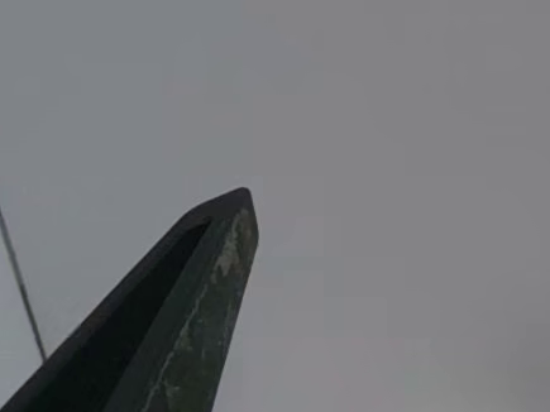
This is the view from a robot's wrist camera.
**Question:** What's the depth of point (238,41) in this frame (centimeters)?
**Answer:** 52.3 centimeters

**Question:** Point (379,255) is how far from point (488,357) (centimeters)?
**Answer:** 10.8 centimeters

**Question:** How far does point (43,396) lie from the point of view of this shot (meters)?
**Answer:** 0.089 meters

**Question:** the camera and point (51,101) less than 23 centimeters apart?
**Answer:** no

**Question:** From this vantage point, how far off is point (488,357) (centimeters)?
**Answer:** 56.2 centimeters

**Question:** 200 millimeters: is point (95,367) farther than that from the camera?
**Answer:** no

